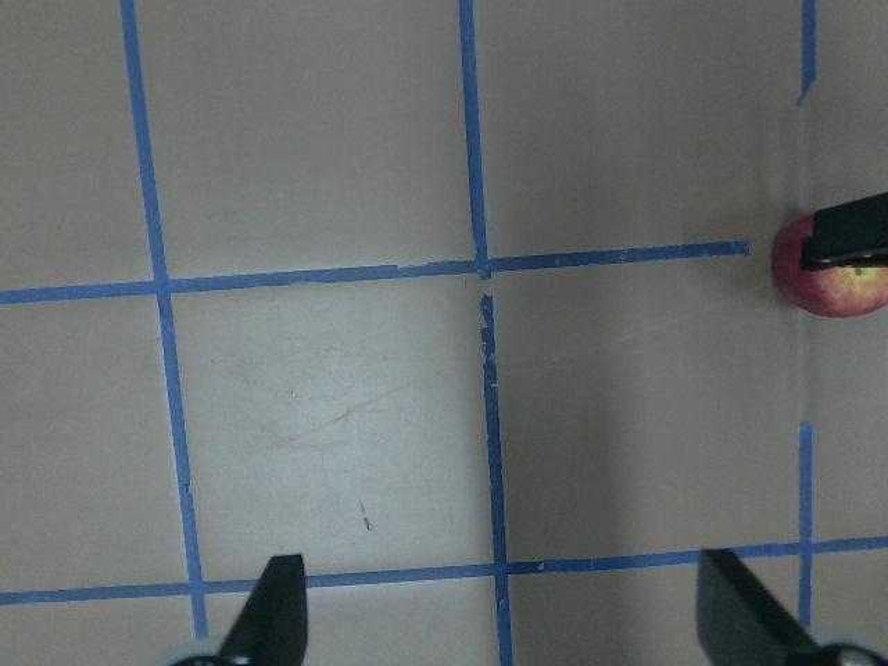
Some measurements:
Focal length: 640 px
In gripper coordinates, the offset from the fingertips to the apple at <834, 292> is twenty-four centimetres to the right, six centimetres up and twenty-seven centimetres forward.
